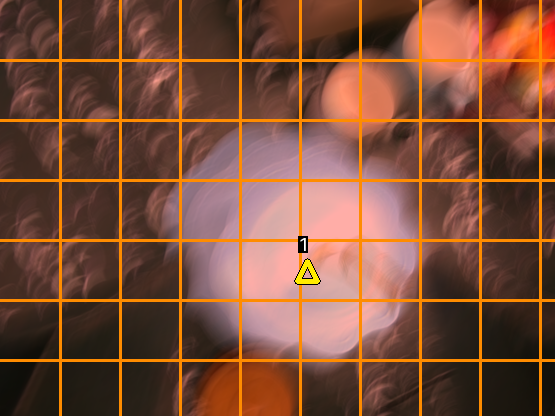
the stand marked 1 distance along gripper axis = 7.4 cm
